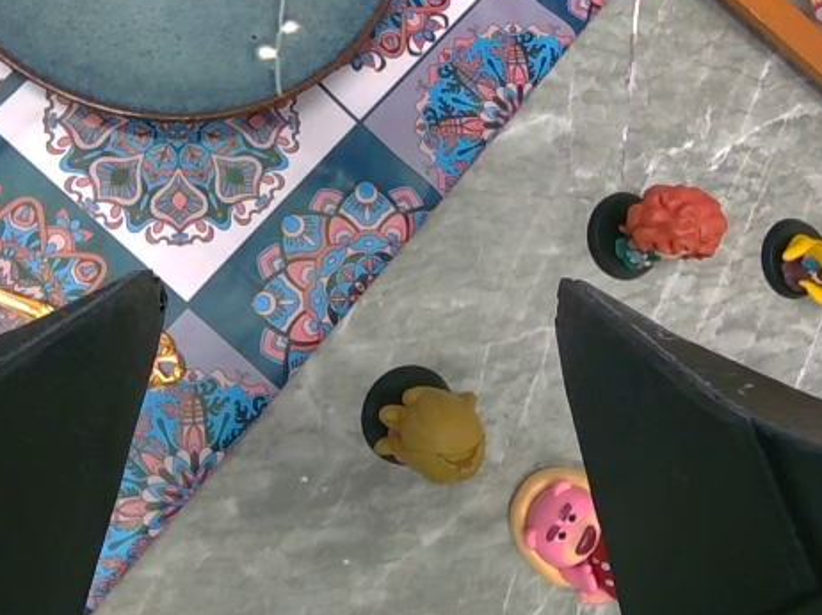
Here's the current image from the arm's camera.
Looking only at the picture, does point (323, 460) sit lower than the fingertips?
Yes.

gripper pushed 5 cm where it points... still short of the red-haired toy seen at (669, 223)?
Yes.

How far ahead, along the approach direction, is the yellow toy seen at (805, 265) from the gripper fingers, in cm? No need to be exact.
14 cm.

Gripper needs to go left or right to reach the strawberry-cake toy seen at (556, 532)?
Right.

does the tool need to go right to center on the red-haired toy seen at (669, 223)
Yes.

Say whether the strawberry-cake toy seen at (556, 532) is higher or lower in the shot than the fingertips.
Lower.

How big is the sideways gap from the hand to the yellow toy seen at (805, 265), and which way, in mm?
236 mm right.

